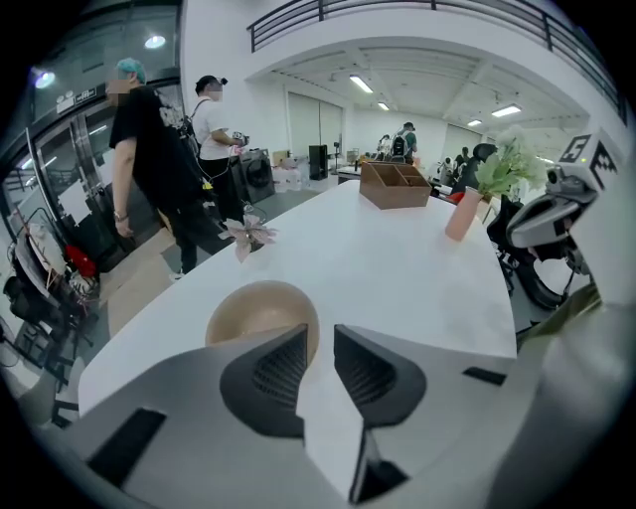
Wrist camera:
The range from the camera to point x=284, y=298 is 174 mm.
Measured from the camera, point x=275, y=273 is 251 mm away.
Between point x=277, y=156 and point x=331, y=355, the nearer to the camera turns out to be point x=331, y=355.
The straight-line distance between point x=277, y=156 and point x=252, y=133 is 846 mm.
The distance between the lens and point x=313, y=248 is 300 mm.
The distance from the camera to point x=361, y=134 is 4728 mm.
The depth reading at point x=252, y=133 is 2472 mm.
